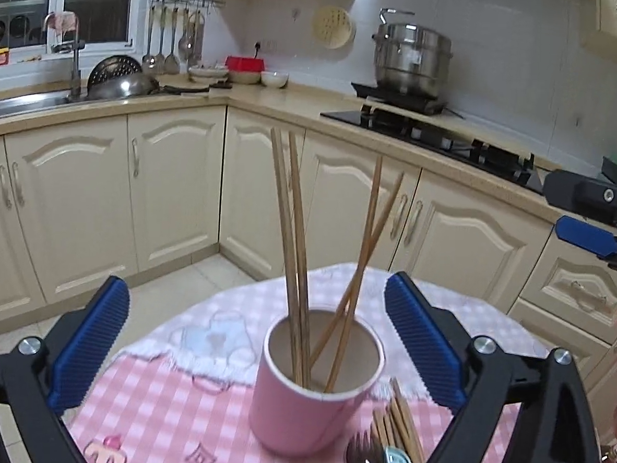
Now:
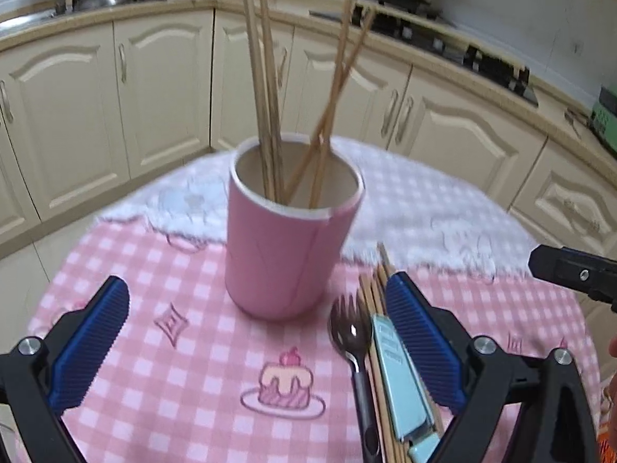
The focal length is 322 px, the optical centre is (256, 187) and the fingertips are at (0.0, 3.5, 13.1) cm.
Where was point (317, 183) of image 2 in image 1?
[341, 348]
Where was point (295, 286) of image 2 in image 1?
[317, 438]
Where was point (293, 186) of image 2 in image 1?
[318, 350]
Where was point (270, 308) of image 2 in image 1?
[293, 449]
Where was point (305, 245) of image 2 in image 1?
[331, 416]
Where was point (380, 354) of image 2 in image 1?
out of view
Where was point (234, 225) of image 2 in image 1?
[263, 391]
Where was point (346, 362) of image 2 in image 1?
out of view
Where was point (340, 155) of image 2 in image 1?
[362, 322]
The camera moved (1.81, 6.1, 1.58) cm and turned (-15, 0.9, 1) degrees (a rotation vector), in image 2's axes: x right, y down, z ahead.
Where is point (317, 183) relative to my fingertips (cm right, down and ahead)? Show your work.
In image 1: (341, 348)
Lens distortion: too large to triangulate
Depth ≈ 21.1 cm
Right of the camera = (x - centre x) × depth / focal length = (317 - 256) × 21.1 / 322 = 4.0 cm
Down from the camera = (y - centre y) × depth / focal length = (183 - 187) × 21.1 / 322 = -0.3 cm
Offset = (right, down, depth) - fingertips = (4.0, -0.3, 21.1) - (0.0, 3.5, 13.1) = (4.0, -3.8, 8.0) cm
Between the fingers? no
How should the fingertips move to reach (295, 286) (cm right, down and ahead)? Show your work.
In image 1: (317, 438)
Lens distortion: too large to triangulate
Depth ≈ 19.7 cm
Right of the camera ≈ 2.5 cm
Down from the camera ≈ 6.3 cm
Offset = (right, down, depth) - fingertips = (2.5, 6.3, 19.7) - (0.0, 3.5, 13.1) = (2.5, 2.8, 6.6) cm
Between the fingers? no
